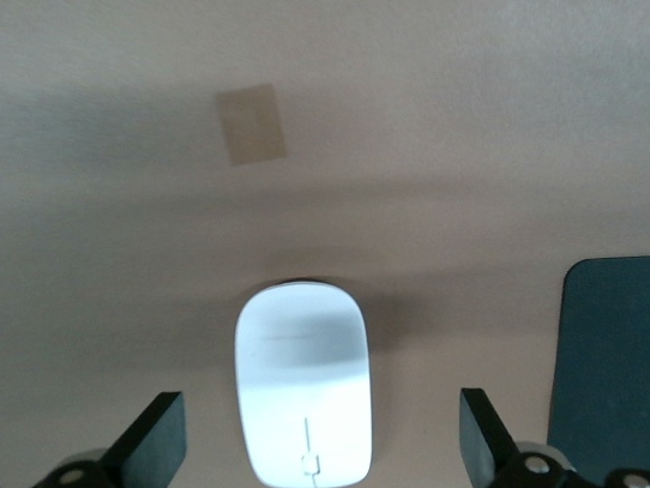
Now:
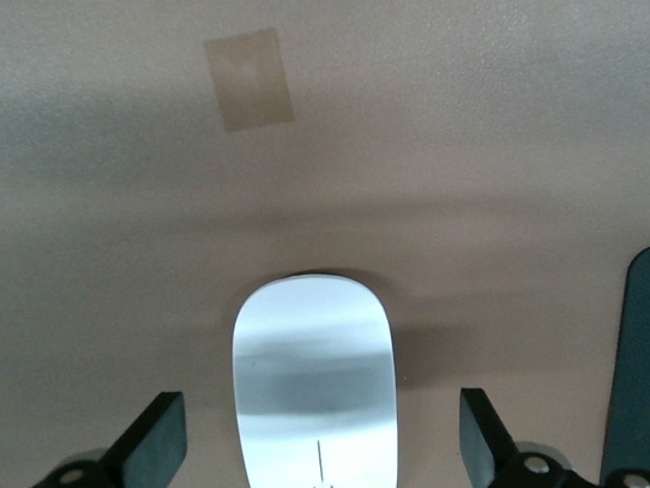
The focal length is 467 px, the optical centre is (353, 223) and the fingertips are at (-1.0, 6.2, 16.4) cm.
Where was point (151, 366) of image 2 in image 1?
[157, 344]
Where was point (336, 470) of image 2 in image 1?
[321, 442]
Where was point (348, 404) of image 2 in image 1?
[332, 391]
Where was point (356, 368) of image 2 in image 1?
[338, 360]
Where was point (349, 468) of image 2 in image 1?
[332, 439]
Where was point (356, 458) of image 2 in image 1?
[338, 433]
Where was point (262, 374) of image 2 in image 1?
[260, 363]
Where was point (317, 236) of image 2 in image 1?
[306, 250]
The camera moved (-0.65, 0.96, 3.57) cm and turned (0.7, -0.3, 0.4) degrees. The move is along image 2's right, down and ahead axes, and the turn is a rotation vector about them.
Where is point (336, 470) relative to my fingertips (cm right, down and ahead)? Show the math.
Same point in image 1: (321, 442)
Lens distortion: small
Without the rotation = (321, 442) rotated by (-0.7, 0.3, -0.4) degrees = (325, 449)
Disparity in y = 449 - 470 = -21 px
Pixels from centre = 449 - 223 = 226 px
Depth = (focal length * move down - pixels from centre * move ahead) / disparity = (467 * 0.96 - 226 * 3.57) / (-21) = (448.32 - 806.82) / (-21) = -358.5 / (-21) = 17.1 cm
Right of the camera = (x - centre x) * depth / focal length = (336 - 353) * 17.1 / 467 = -0.6 cm
Down from the camera = (y - centre y) * depth / focal length = (470 - 223) * 17.1 / 467 = 9.0 cm
From the fingertips = (right, down, depth) - fingertips = (-0.6, 9.0, 17.1) - (-1.0, 6.2, 16.4) = (0.4, 2.8, 0.7) cm
Between the fingers? no
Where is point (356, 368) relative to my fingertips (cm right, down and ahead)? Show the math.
Same point in image 1: (338, 360)
Lens distortion: small
Without the rotation = (338, 360) rotated by (-0.7, 0.3, -0.4) degrees = (341, 366)
Disparity in x = 341 - 356 = -15 px
Pixels from centre = 341 - 353 = -12 px
Depth = (focal length * move right - pixels from centre * move ahead) / disparity = (467 * (-0.65) - (-12) * 3.57) / (-15) = (-303.55 - (-42.84)) / (-15) = -260.71 / (-15) = 17.4 cm
Right of the camera = (x - centre x) * depth / focal length = (356 - 353) * 17.4 / 467 = 0.1 cm
Down from the camera = (y - centre y) * depth / focal length = (368 - 223) * 17.4 / 467 = 5.4 cm
From the fingertips = (right, down, depth) - fingertips = (0.1, 5.4, 17.4) - (-1.0, 6.2, 16.4) = (1.1, -0.8, 1.0) cm
Between the fingers? maybe
